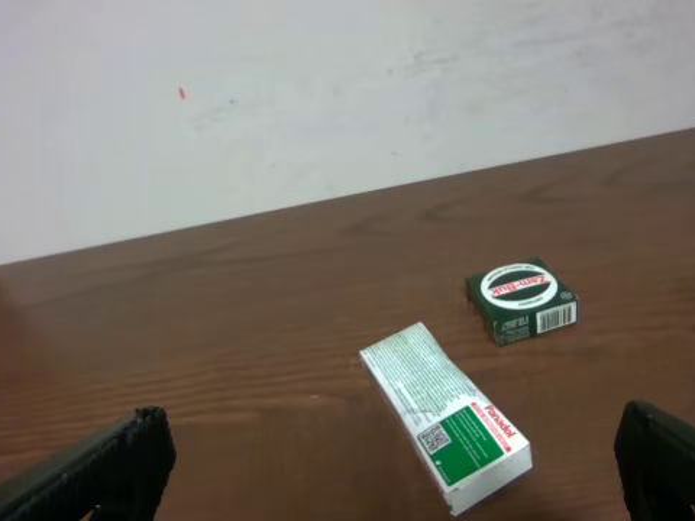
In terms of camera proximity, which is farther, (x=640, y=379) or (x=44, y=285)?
(x=44, y=285)

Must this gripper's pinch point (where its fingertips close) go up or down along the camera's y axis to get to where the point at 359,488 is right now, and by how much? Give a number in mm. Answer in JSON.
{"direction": "down", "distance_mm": 96}

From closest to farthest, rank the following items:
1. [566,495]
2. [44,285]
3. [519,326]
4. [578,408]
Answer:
1. [566,495]
2. [578,408]
3. [519,326]
4. [44,285]

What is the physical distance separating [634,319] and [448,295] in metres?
0.141

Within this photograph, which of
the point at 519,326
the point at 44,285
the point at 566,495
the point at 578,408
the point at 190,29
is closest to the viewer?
the point at 566,495

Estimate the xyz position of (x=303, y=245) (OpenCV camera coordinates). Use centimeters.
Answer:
(-4.8, -1.7, 53.3)

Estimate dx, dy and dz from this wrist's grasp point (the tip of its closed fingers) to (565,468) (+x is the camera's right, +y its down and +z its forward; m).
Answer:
(0.111, 0.078, 0.148)

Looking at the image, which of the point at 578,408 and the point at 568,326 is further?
the point at 568,326

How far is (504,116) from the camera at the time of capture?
1.831ft

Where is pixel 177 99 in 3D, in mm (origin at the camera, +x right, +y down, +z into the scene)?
(-197, -189, 563)

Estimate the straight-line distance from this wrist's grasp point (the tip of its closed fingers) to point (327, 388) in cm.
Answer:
25.1

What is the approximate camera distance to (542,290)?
33.0 cm

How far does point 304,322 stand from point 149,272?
0.250 m

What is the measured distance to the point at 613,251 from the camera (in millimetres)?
391

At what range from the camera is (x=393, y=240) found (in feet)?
1.625

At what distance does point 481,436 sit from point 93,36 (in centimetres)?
56.4

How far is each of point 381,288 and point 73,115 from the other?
1.419 feet

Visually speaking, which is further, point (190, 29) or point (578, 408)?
point (190, 29)

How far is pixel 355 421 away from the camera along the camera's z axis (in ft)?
1.007

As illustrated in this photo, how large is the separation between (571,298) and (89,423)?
1.210 ft

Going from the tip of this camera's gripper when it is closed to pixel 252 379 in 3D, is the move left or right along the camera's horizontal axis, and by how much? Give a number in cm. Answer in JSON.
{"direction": "left", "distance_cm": 7.8}

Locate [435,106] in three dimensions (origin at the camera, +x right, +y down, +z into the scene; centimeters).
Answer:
(10.5, -18.4, 55.6)

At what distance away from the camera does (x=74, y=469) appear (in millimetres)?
71

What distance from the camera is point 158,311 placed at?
48.4 cm

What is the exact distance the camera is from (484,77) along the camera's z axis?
1.755 ft

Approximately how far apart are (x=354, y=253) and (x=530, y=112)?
283 millimetres

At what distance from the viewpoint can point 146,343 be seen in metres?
0.441
